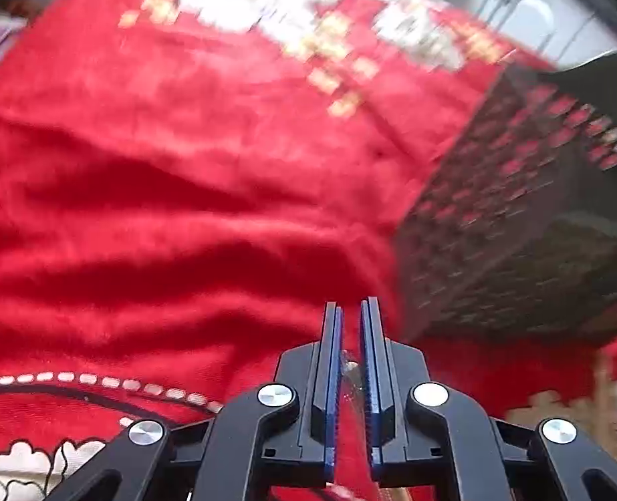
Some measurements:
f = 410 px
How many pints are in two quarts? Four pints
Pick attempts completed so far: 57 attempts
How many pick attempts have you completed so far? 57 attempts
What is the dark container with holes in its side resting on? A red patterned cloth
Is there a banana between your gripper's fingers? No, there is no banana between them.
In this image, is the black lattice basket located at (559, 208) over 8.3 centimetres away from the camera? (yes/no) Yes.
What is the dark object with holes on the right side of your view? A basket
